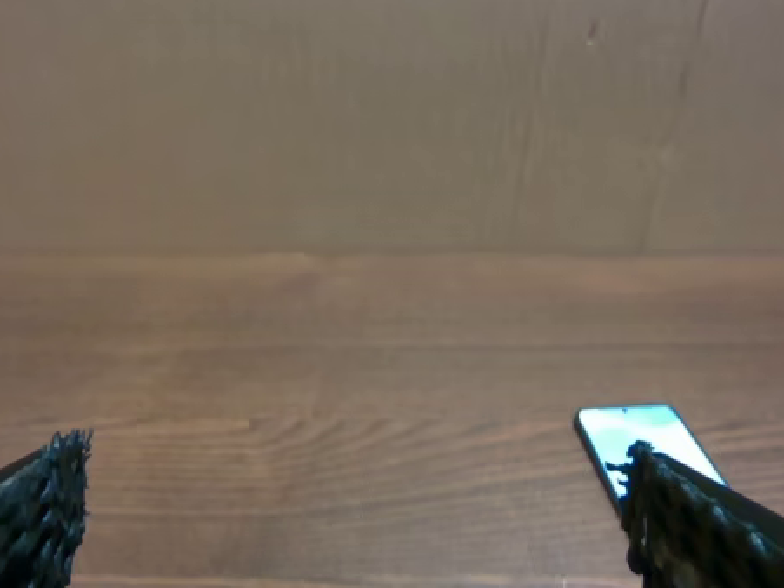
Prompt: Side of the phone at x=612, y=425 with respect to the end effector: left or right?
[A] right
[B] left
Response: [A]

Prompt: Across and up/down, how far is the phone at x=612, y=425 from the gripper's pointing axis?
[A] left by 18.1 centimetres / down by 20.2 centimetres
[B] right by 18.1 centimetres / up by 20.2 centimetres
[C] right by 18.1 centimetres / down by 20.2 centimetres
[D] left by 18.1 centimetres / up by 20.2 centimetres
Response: [C]

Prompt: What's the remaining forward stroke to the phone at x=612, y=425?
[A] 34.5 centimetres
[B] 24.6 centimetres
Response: [B]

